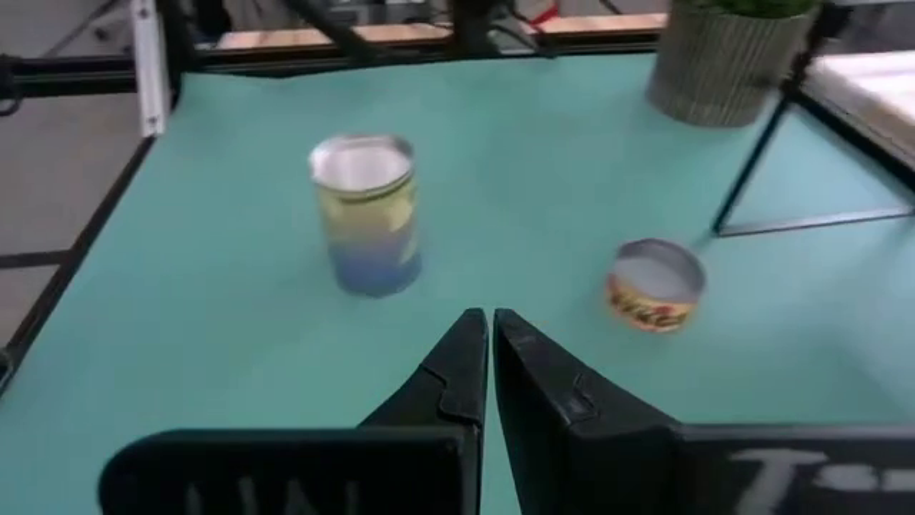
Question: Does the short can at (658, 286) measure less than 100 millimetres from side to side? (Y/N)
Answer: Y

